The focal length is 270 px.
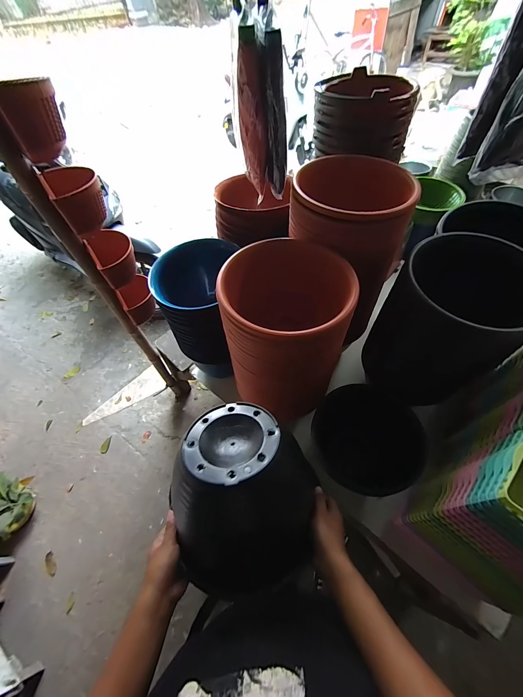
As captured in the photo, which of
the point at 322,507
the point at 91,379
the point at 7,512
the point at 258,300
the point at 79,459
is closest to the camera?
the point at 322,507

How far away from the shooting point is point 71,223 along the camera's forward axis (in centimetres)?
68.1

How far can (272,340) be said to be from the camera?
22.51 inches

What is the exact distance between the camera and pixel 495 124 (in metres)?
0.316

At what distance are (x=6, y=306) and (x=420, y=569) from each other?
2.906 metres

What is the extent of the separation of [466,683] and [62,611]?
1.458 m

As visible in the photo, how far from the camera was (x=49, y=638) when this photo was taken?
1.011 meters

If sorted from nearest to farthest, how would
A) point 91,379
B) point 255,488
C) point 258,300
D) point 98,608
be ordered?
point 255,488 → point 258,300 → point 98,608 → point 91,379

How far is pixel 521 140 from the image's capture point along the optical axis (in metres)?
0.316

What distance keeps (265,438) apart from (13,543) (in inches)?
57.80

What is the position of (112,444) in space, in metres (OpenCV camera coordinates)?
(-0.778, 0.503, 1.434)

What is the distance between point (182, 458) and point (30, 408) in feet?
5.298

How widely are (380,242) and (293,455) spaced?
0.545 metres

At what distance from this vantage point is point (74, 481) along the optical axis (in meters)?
1.337

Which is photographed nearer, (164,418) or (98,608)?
(98,608)

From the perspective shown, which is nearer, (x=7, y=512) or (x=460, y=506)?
(x=460, y=506)

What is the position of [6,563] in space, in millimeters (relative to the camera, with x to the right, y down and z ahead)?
(-1057, 890, 1134)

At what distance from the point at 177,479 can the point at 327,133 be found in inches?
37.70

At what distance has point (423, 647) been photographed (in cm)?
96.3

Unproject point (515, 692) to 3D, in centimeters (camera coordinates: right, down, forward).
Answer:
(83.7, 113.4, 90.2)

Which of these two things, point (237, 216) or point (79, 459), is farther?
point (79, 459)

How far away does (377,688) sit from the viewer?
0.321 metres

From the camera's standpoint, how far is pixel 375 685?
32.1 cm
